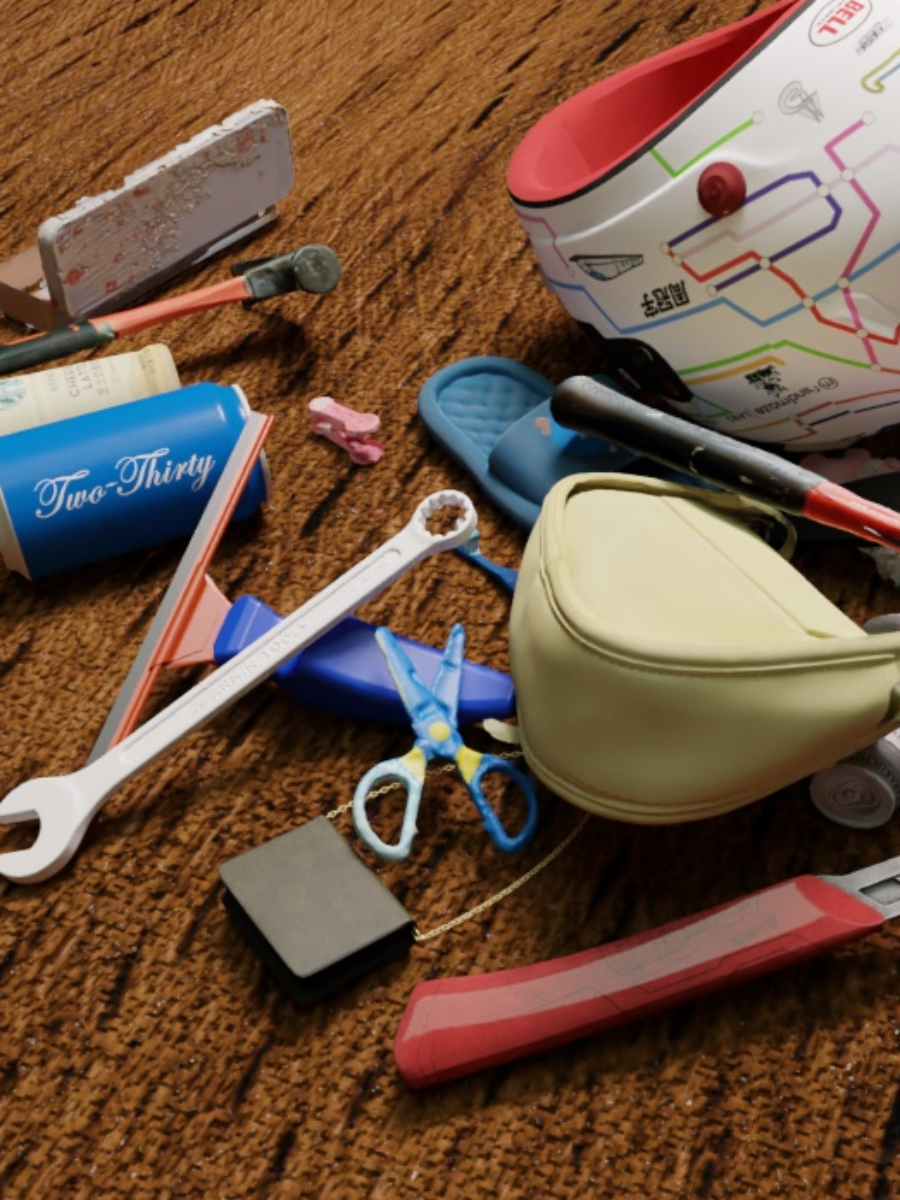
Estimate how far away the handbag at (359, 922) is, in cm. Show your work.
Edges: (269, 974), (588, 816)
Real size ≈ 15.9 cm
Apparent size = √((588 - 269)² + (974 - 816)²) = 356 px
Focal length ≈ 1580 px
Distance = focal length × real size / apparent size = 1580 × 15.9 / 356 = 70.6 cm
